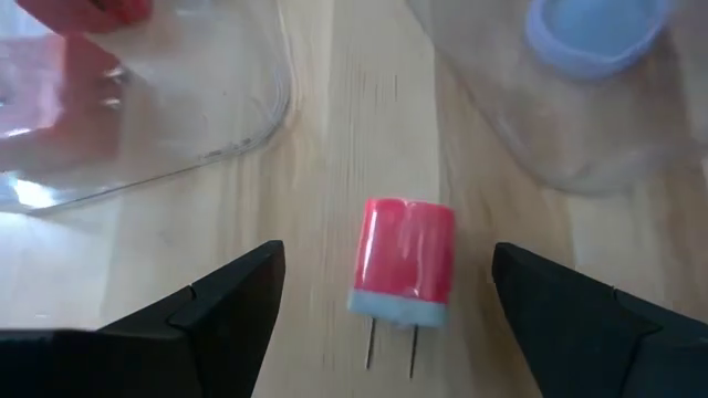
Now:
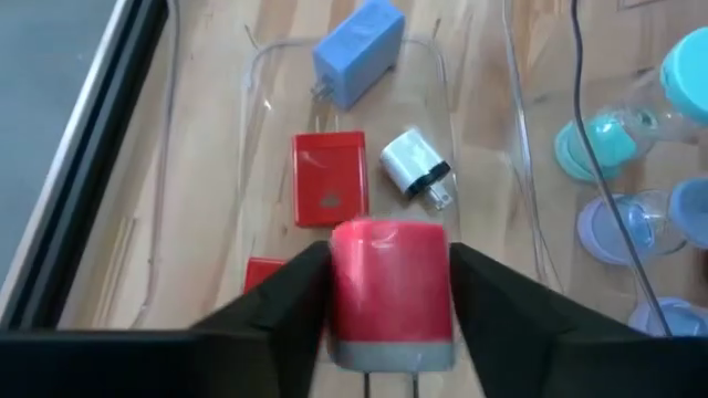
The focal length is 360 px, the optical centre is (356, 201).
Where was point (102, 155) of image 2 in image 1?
out of view
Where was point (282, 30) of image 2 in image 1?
out of view
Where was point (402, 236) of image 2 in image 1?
moved
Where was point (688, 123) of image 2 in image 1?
out of view
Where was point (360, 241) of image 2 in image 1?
moved
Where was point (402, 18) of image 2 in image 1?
out of view
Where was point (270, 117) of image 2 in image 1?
out of view
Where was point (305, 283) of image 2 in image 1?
on the gripper
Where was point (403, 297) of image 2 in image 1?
moved
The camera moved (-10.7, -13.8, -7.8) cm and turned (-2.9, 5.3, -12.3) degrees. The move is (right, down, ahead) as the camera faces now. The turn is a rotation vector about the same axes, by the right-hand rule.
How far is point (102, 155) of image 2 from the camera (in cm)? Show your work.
In image 1: out of view, so can't triangulate
Estimated depth ≈ 24.4 cm
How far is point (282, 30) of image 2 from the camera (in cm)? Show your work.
In image 1: out of view, so can't triangulate
Estimated depth ≈ 27.3 cm
